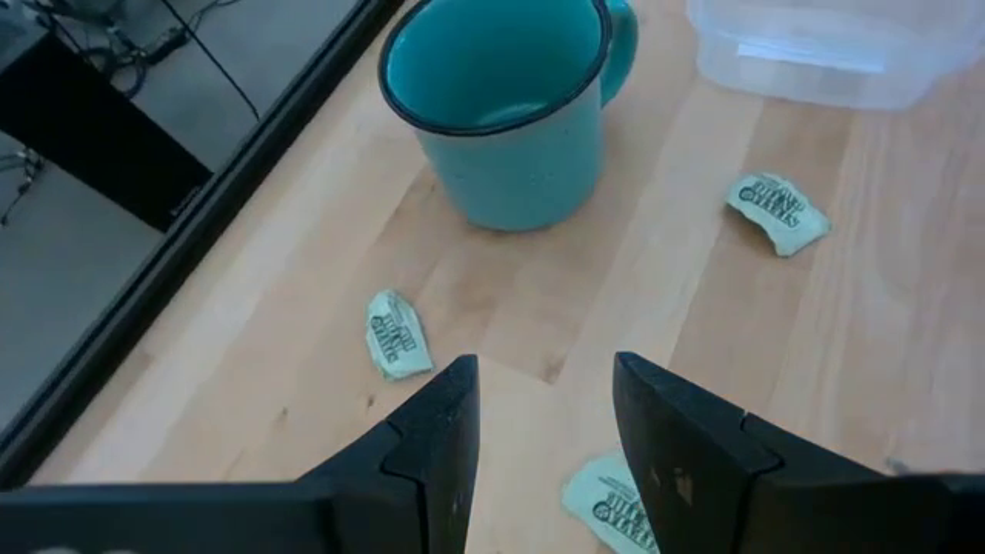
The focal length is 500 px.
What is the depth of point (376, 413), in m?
0.262
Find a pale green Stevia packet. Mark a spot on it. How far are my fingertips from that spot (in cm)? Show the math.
Where the fingertips would meet: at (543, 369), depth ≈ 11.0 cm
Pale green Stevia packet: at (767, 199), depth ≈ 26.4 cm
Forward = object depth - fingertip depth = 26.4 - 11.0 = 15.4 cm
Right of the fingertips ≈ 13.4 cm
Down from the fingertips ≈ -6.3 cm
Total distance = sqrt(forward^2 + right^2 + down^2) = sqrt(15.4^2 + 13.4^2 + (-6.3)^2) = 21.4 cm
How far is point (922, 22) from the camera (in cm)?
28.4
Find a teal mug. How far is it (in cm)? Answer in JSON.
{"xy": [504, 70], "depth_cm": 29.9}
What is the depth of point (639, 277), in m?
0.269
